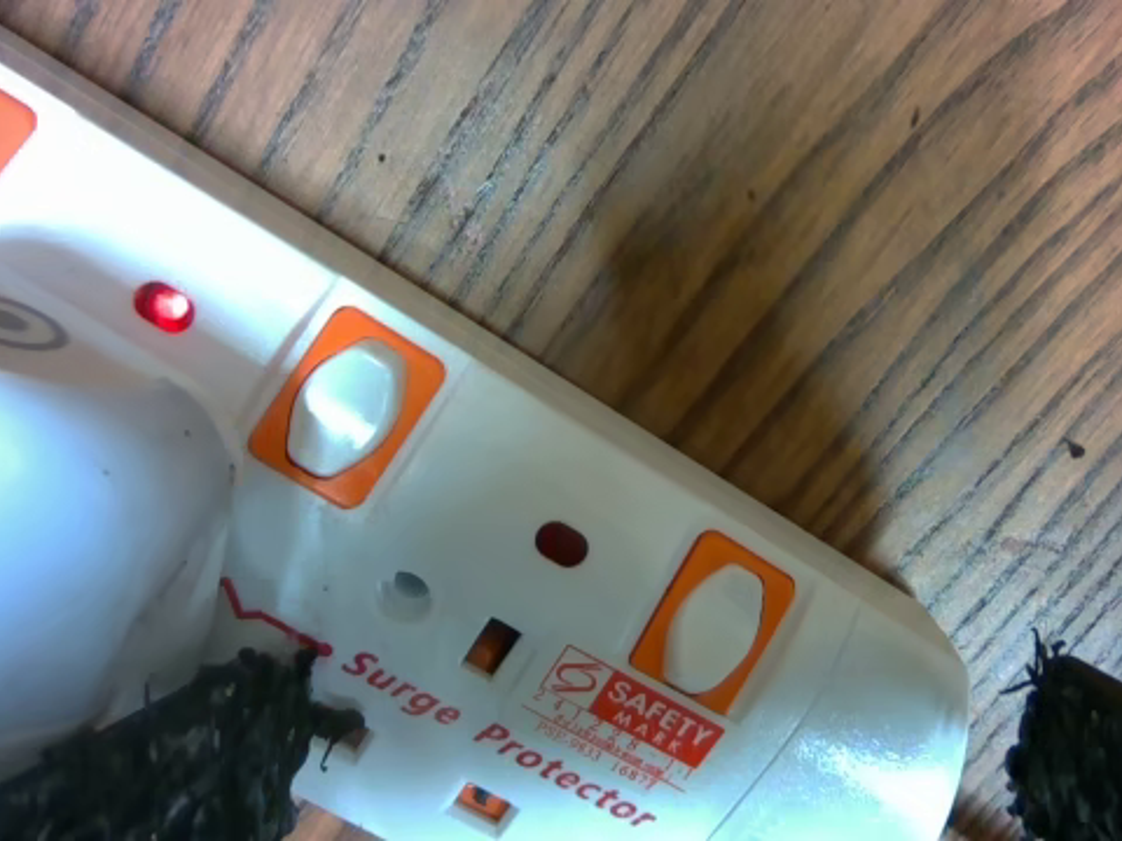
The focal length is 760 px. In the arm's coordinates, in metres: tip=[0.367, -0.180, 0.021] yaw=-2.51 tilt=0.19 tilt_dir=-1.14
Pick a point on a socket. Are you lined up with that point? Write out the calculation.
Socket: pixel (625, 561)
Going straight down, the gripper lands at: (663, 665)
Error right in the image ≈ -0.005 m
Error up in the image ≈ 0.014 m
Image right, in the arm's axes = (cos(yaw), sin(yaw)) = (cos(-2.51), sin(-2.51)) = (-0.807, -0.590)
Image up, in the arm's axes = (-sin(yaw), cos(yaw)) = (0.590, -0.807)
Move = error right * image right + error up * image up = -0.005 * (-0.807, -0.590) + 0.014 * (0.590, -0.807) = (0.012, -0.008) m
Goal = tip + move = (0.367, -0.180) + (0.012, -0.008) = (0.379, -0.188) m
Length of the move = sqrt(0.012^2 + (-0.008)^2) = 0.014 m
Lined up (within 0.02 m)? 0.014 < 0.02, so yes
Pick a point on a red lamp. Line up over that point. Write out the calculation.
Red lamp: pixel (164, 304)
Going straight down, the gripper lands at: (663, 665)
Error right in the image ≈ -0.060 m
Error up in the image ≈ 0.047 m
Image right, in the arm's axes = (cos(yaw), sin(yaw)) = (cos(-2.51), sin(-2.51)) = (-0.807, -0.590)
Image up, in the arm's axes = (-sin(yaw), cos(yaw)) = (0.590, -0.807)
Move = error right * image right + error up * image up = -0.060 * (-0.807, -0.590) + 0.047 * (0.590, -0.807) = (0.076, -0.003) m
Goal = tip + move = (0.367, -0.180) + (0.076, -0.003) = (0.443, -0.183) m
Length of the move = sqrt(0.076^2 + (-0.003)^2) = 0.076 m
Lined up already (within 0.02 m)? 0.076 >= 0.02, so no
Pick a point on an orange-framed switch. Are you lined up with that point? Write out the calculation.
Orange-framed switch: pixel (347, 402)
Going straight down, the gripper lands at: (663, 665)
Error right in the image ≈ -0.040 m
Error up in the image ≈ 0.035 m
Image right, in the arm's axes = (cos(yaw), sin(yaw)) = (cos(-2.51), sin(-2.51)) = (-0.807, -0.590)
Image up, in the arm's axes = (-sin(yaw), cos(yaw)) = (0.590, -0.807)
Move = error right * image right + error up * image up = -0.040 * (-0.807, -0.590) + 0.035 * (0.590, -0.807) = (0.053, -0.005) m
Goal = tip + move = (0.367, -0.180) + (0.053, -0.005) = (0.420, -0.185) m
Length of the move = sqrt(0.053^2 + (-0.005)^2) = 0.053 m
Lined up (within 0.02 m)? 0.053 >= 0.02, so no
